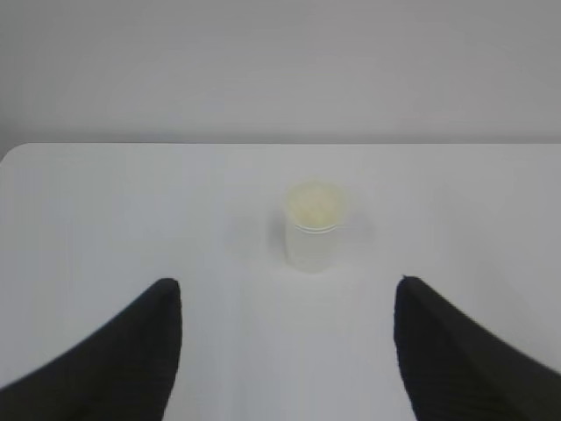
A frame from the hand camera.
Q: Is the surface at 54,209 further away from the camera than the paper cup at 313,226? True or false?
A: True
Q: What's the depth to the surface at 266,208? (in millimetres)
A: I'd estimate 537 millimetres.
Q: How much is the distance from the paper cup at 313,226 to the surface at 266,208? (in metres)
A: ~0.136 metres
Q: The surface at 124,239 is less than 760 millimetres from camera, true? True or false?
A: True
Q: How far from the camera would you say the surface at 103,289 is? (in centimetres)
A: 44.9 centimetres or so.
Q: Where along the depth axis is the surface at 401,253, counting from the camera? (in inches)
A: Somewhere near 19.2 inches.
